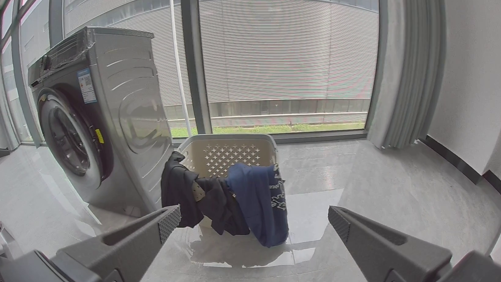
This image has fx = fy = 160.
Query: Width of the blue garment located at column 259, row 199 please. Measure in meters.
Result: Around 0.147 meters
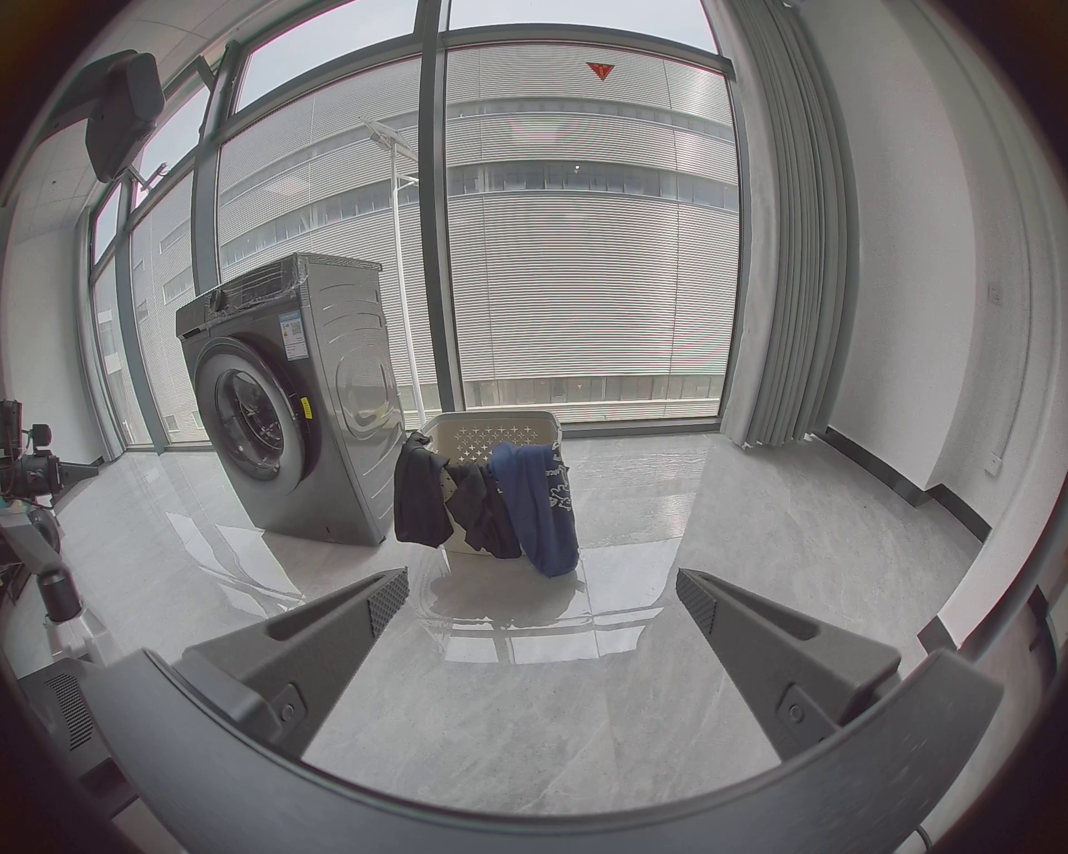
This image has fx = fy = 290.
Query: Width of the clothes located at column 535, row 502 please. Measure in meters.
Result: Around 0.148 meters
